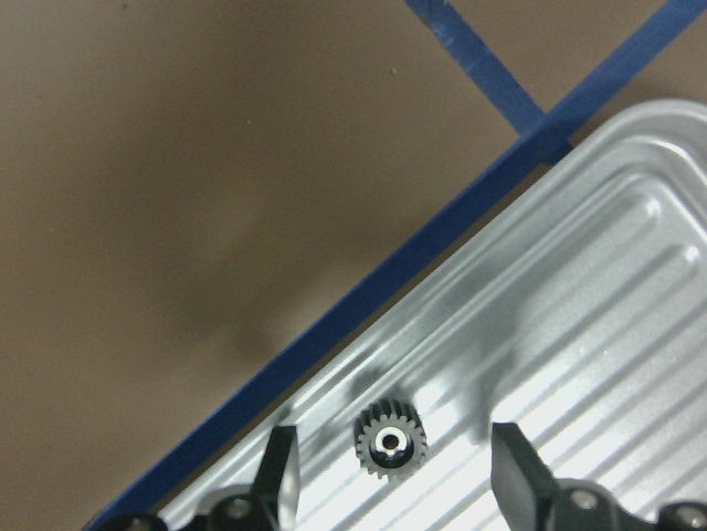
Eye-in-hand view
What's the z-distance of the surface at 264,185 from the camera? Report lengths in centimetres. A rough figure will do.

16

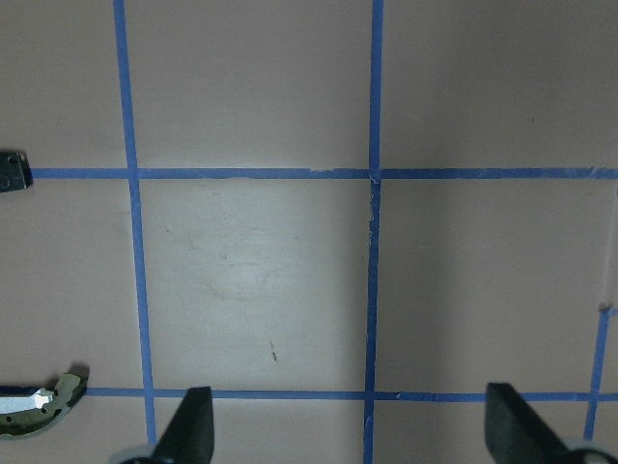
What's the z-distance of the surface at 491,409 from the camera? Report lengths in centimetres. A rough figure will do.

14

